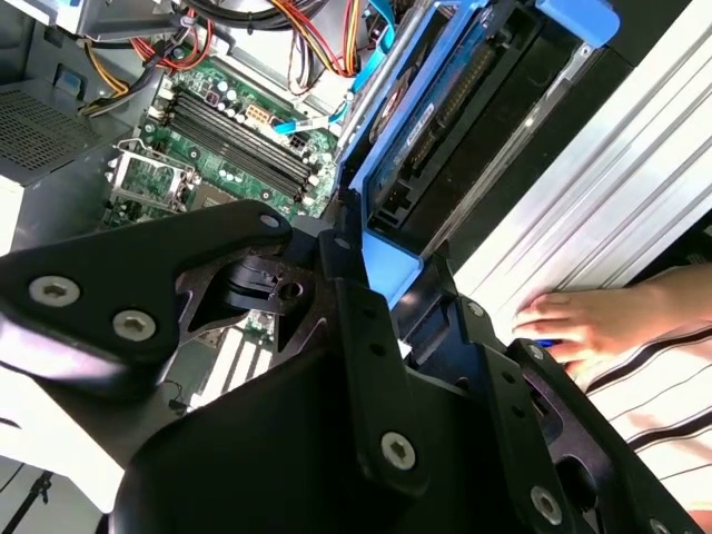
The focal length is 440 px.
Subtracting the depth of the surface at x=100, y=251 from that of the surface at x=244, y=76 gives 30.8 cm.
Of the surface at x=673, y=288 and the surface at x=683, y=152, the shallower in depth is the surface at x=683, y=152.
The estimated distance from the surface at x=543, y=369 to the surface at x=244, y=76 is 36.3 cm.
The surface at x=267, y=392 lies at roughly 7.1 cm from the camera.
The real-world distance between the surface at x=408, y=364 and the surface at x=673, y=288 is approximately 49.0 cm.
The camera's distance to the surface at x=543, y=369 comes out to 11.1 cm.
